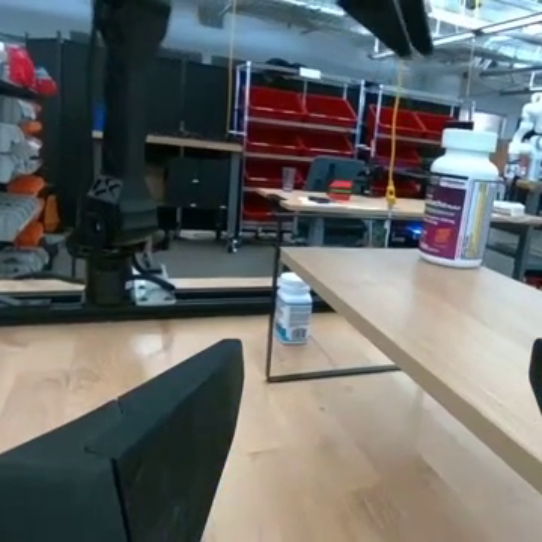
1. Would a person facing the camera need to reach to their right to get the white bottle at pixel (462,187)?
no
2. Someone who gets it right says the white bottle at pixel (462,187) is on which side of the gripper in the camera view, left or right?
right
